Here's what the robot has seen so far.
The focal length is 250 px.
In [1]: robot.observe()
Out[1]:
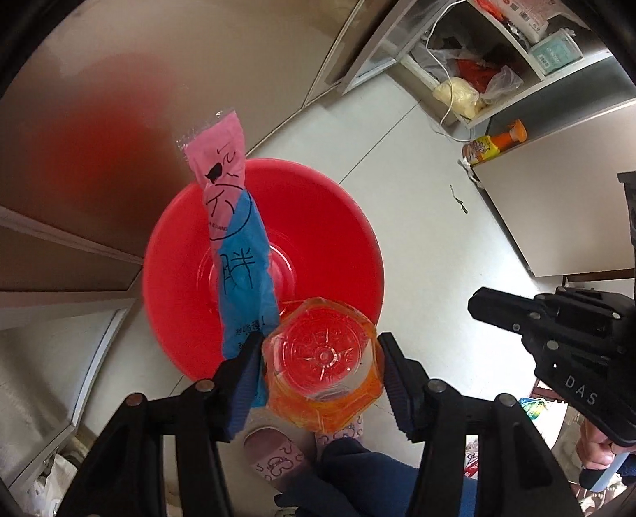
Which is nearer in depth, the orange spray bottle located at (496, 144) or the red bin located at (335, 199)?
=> red bin
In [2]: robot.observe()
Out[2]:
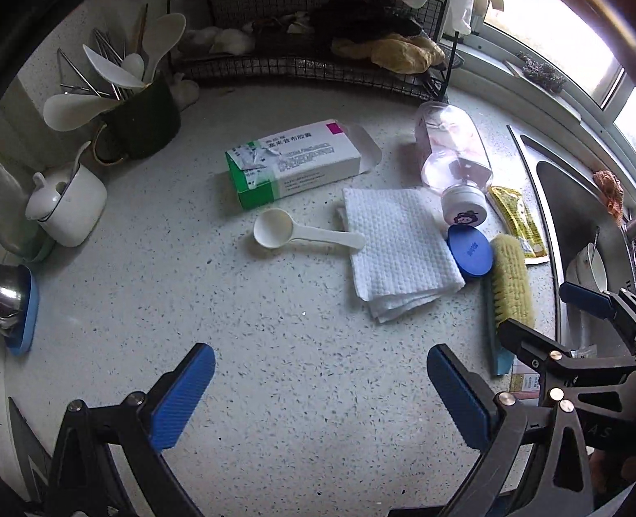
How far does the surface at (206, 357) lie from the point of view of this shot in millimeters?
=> 98
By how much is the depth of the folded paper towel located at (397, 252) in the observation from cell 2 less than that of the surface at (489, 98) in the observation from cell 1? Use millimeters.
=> 287
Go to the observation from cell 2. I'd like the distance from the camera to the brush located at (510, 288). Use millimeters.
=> 150
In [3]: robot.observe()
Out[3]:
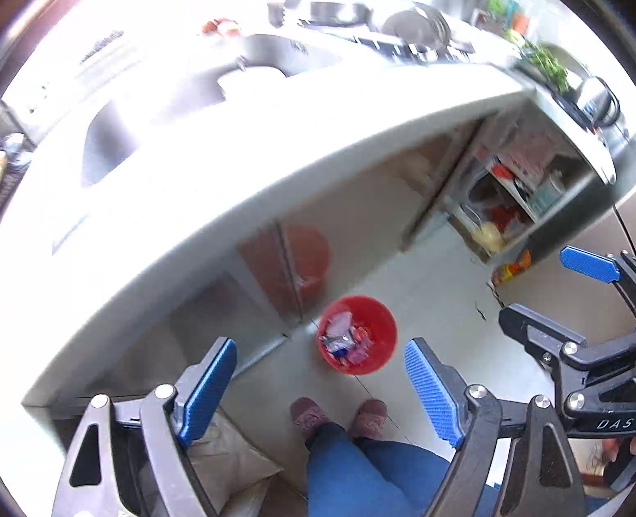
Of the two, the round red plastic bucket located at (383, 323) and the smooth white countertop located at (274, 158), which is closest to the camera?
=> smooth white countertop
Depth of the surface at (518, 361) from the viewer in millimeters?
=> 791
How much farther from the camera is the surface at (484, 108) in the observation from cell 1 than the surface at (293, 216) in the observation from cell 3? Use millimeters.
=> 239
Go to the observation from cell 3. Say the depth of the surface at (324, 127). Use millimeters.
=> 166
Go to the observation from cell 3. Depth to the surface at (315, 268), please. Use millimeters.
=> 471
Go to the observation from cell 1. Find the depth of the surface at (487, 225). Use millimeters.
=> 659
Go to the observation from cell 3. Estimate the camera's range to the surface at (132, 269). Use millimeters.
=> 127
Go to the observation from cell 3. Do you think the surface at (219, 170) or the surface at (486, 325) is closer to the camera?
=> surface at (219, 170)
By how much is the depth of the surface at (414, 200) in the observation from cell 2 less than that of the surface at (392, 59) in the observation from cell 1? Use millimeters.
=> 303
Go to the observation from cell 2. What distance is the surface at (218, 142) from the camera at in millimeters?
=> 241
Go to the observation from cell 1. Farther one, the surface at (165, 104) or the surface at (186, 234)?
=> surface at (186, 234)
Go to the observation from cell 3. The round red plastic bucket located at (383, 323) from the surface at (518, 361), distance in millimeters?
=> 762
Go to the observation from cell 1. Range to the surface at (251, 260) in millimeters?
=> 119
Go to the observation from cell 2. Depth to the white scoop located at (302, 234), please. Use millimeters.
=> 182
